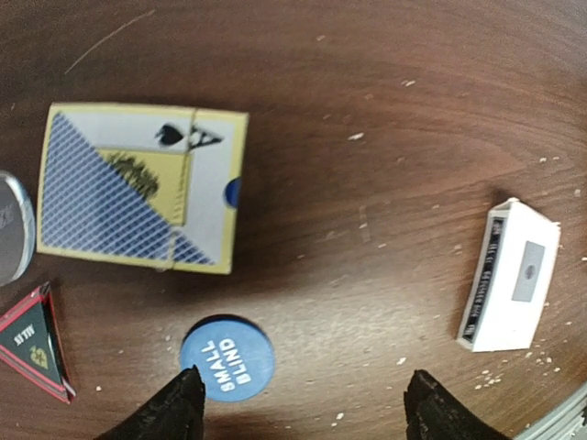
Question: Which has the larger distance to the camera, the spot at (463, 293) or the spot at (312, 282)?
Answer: Probably the spot at (463, 293).

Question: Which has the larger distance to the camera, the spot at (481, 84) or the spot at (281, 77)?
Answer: Probably the spot at (481, 84).

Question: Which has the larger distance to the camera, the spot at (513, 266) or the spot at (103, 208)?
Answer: Probably the spot at (513, 266).

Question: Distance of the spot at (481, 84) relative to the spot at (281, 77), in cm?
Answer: ~13.1 cm

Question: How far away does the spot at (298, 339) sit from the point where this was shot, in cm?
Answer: It's 15.3 cm away.

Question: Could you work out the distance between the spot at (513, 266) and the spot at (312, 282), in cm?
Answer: Estimated: 12.4 cm.

